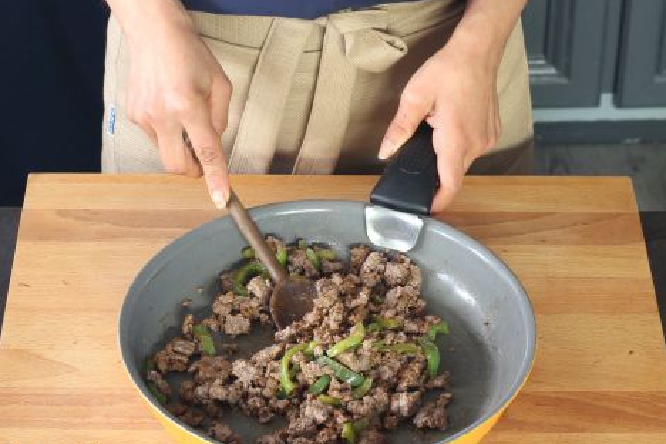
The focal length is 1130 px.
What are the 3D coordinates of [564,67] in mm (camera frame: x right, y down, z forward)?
(483, -322, 2369)

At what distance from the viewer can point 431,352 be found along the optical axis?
1023 millimetres

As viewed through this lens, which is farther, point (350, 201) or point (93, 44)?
point (93, 44)

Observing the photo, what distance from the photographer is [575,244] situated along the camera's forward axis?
46.4 inches

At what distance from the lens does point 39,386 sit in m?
1.03

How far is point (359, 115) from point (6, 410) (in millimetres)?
547

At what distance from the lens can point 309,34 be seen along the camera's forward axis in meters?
1.24

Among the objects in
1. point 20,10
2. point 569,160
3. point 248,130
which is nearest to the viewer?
point 248,130

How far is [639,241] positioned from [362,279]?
1.00ft

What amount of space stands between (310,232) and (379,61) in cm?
24

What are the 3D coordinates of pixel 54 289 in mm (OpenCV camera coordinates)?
(-278, 68, 1131)

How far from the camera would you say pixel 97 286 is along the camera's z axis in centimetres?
113

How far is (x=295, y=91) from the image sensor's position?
1300mm

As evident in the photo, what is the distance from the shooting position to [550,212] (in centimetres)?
122

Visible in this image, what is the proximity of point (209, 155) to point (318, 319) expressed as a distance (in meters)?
0.19

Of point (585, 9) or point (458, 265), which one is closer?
point (458, 265)

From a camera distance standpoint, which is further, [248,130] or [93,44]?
[93,44]

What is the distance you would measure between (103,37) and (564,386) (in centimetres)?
130

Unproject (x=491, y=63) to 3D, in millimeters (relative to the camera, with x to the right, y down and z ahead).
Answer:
(166, -166, 1185)

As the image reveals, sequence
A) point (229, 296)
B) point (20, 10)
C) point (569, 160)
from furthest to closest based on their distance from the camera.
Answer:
point (569, 160) → point (20, 10) → point (229, 296)

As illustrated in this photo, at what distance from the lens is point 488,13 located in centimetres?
120

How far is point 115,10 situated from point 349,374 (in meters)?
0.46

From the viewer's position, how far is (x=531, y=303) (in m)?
1.04
